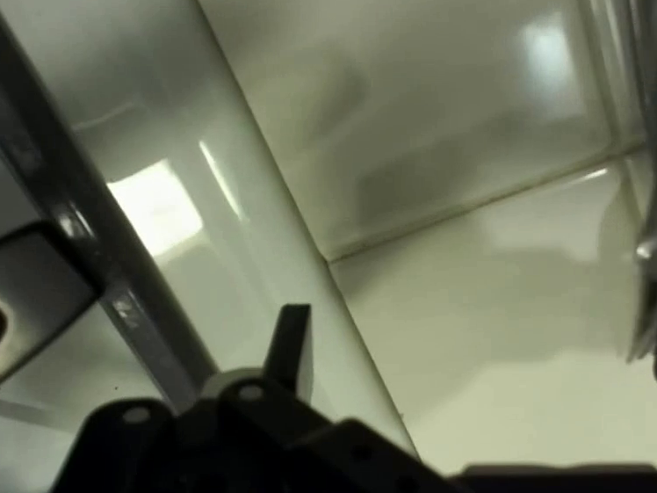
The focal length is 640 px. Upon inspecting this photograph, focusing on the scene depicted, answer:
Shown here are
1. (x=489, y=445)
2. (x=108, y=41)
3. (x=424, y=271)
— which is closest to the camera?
(x=108, y=41)

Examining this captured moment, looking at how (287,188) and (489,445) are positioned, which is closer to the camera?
(287,188)

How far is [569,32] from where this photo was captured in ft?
0.48

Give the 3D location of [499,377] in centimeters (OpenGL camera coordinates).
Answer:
(5.1, -3.9, -18.8)

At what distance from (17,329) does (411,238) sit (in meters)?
0.10

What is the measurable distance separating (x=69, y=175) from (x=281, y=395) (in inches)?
3.49

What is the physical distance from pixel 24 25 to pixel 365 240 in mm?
96

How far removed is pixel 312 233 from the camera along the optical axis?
0.560ft

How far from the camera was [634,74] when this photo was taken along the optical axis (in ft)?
0.49

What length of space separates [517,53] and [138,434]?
0.11m

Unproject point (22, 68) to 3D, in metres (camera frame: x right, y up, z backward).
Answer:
(-0.072, 0.042, -0.157)

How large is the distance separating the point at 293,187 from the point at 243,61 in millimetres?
33

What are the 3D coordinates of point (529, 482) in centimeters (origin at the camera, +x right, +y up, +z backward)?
(2.9, -3.4, -9.3)

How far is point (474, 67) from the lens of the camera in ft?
0.49

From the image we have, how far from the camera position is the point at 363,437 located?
95 mm

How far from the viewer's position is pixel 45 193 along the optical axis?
0.17 metres

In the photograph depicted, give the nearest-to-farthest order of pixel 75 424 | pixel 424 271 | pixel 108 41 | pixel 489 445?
pixel 108 41, pixel 424 271, pixel 489 445, pixel 75 424

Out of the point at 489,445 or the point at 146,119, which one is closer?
the point at 146,119

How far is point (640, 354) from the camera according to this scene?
18.2 centimetres

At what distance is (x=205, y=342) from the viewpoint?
190 mm

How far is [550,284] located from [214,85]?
0.10 m

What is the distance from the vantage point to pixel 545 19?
0.473ft
